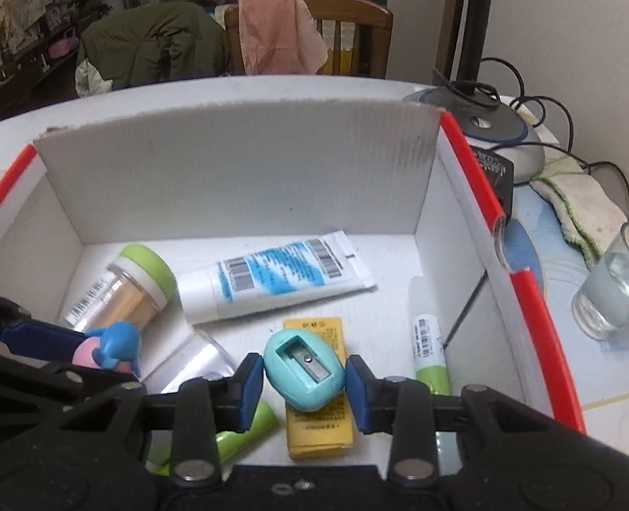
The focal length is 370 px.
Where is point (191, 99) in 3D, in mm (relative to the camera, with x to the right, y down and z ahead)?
(-163, -211, 450)

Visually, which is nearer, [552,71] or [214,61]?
[552,71]

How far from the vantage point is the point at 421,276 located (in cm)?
25.6

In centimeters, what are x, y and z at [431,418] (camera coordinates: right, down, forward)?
(2.7, 3.6, 7.5)

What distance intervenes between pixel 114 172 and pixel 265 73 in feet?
2.842

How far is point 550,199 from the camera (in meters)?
0.311

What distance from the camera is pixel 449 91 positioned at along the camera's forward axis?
0.392 m

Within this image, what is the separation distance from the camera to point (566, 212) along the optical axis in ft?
0.960

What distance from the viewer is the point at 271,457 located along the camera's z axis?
178 mm

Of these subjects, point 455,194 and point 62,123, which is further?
point 62,123

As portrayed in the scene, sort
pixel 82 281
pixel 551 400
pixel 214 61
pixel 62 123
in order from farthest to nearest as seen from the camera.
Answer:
pixel 214 61
pixel 62 123
pixel 82 281
pixel 551 400

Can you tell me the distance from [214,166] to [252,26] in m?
0.854

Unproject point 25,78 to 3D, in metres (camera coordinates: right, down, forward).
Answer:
(-2.525, -1.621, 2.264)

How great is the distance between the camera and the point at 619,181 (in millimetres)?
355

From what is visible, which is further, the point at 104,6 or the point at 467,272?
the point at 104,6

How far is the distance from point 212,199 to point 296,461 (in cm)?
17.9

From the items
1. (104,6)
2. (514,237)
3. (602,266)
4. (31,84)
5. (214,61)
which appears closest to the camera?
(602,266)

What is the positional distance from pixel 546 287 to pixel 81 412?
0.991ft

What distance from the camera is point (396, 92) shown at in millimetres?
459

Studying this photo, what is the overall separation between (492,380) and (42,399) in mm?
172

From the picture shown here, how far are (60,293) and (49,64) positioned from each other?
151.93 inches

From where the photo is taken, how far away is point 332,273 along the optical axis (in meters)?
0.240

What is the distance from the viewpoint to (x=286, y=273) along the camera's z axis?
22.9 cm
